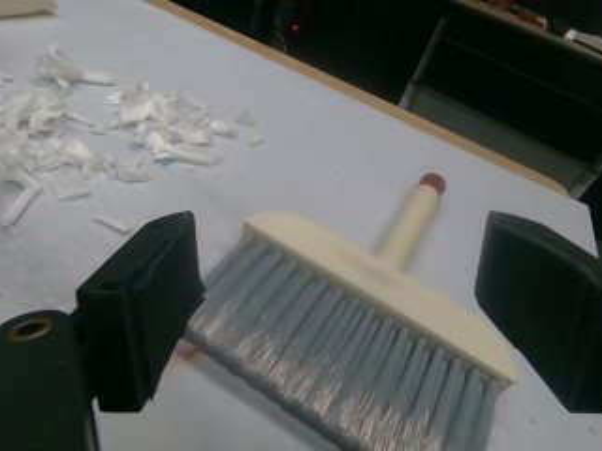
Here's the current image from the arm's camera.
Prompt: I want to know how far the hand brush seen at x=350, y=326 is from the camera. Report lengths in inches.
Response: About 8.1 in

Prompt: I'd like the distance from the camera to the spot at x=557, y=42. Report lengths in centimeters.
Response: About 108.8 cm

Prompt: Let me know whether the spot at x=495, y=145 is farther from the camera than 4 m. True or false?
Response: False

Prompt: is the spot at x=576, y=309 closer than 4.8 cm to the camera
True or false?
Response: False

